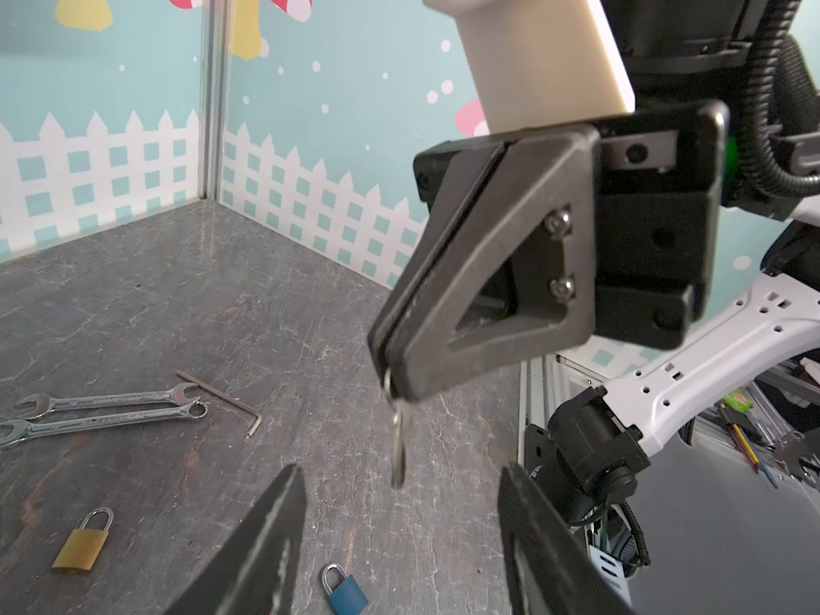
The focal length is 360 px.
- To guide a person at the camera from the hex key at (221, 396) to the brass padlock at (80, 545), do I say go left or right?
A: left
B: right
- A
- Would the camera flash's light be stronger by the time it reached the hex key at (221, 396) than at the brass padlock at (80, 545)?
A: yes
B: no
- B
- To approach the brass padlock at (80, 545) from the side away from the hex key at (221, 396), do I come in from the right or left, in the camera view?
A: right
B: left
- B
